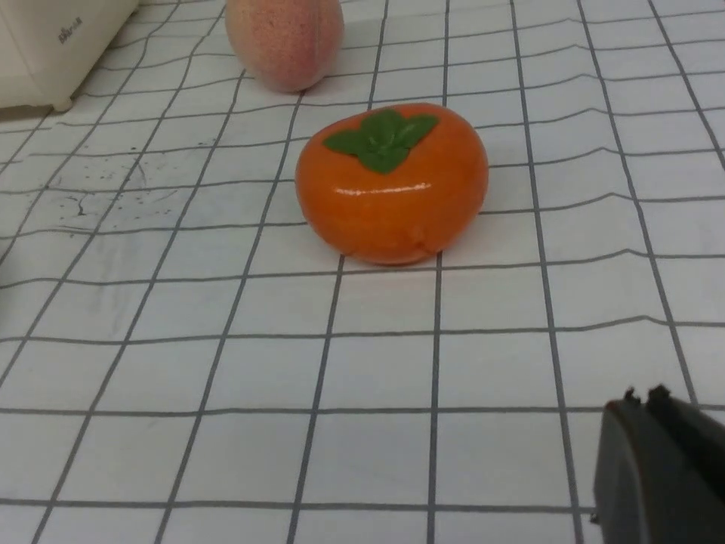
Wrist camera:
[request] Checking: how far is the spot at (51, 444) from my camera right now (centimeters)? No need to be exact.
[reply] 28 centimeters
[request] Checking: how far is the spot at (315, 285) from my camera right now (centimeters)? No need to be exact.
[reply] 32 centimeters
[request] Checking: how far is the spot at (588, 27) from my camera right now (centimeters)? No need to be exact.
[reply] 46 centimeters
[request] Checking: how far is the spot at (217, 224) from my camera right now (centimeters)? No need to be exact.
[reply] 37 centimeters
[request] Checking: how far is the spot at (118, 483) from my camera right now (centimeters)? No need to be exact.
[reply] 26 centimeters
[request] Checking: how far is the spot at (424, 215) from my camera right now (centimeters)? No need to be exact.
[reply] 29 centimeters
